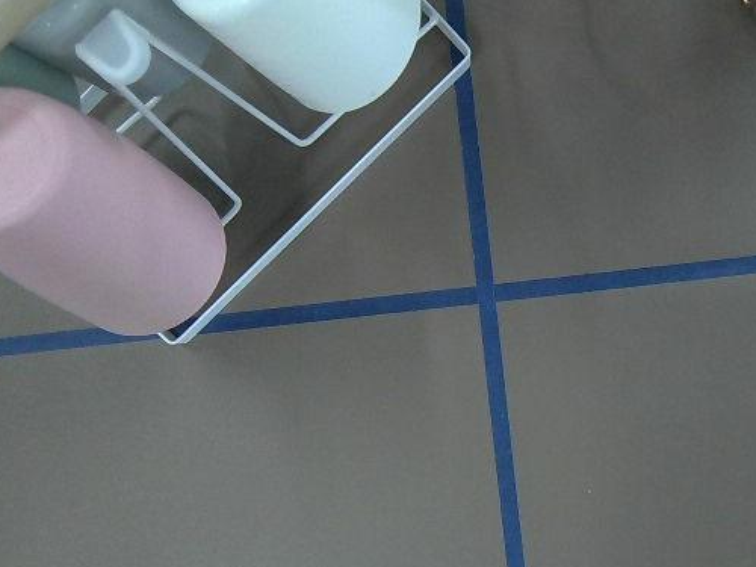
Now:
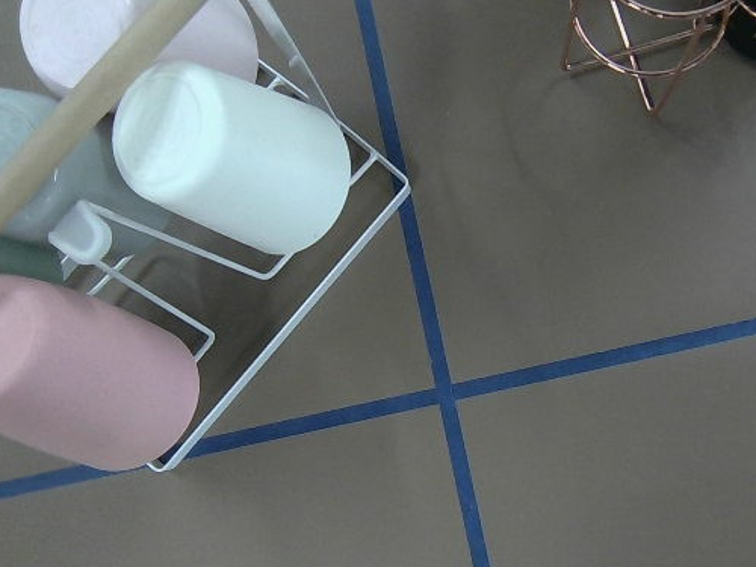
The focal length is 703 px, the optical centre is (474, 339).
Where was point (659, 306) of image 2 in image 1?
[727, 223]
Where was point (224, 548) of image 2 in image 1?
[235, 431]
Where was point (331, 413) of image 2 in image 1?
[361, 301]
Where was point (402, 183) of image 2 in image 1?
[463, 55]
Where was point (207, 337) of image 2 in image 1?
[234, 204]
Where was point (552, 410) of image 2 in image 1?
[598, 323]
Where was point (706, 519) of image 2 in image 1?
[746, 453]
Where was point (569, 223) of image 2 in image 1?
[641, 120]
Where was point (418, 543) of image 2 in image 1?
[440, 447]
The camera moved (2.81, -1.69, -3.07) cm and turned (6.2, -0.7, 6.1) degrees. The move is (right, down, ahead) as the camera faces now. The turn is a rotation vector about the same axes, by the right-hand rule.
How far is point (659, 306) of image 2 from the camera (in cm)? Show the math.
Match in image 1: (727, 223)
Lens distortion: small
Without the rotation = (727, 223) rotated by (-6.2, 0.7, -6.1) degrees = (724, 273)
Parallax in x = 724 − 659 = 65 px
Pixels from centre = 724 − 474 = 250 px
Depth = (focal length × move right − pixels from centre × move ahead) / parallax = (703 × 2.81 − 250 × (-3.07)) / 65 = (1975.43 − (-767.5)) / 65 = 2742.93 / 65 = 42.2 cm
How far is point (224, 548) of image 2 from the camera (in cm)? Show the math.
Match in image 1: (235, 431)
Lens distortion: small
Without the rotation = (235, 431) rotated by (-6.2, 0.7, -6.1) degrees = (255, 534)
Parallax in x = 255 − 224 = 31 px
Pixels from centre = 255 − 474 = -219 px
Depth = (focal length × move right − pixels from centre × move ahead) / parallax = (703 × 2.81 − (-219) × (-3.07)) / 31 = (1975.43 − 672.33) / 31 = 1303.1 / 31 = 42.0 cm
